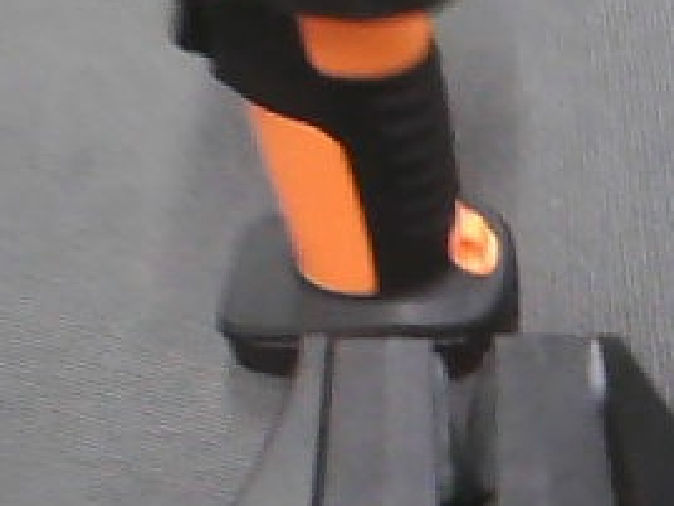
(1) Tell me how far into the scene the spot at [96, 18] sits, measured from the camera. Report lengths in metres. Just the number.
Solution: 0.457
(2) The spot at [189, 36] is how far from the camera? Report lengths in metres. Just the number.
Solution: 0.259
(3) The spot at [539, 290] and the spot at [252, 137]: which is further from the camera?
Solution: spot at [252, 137]
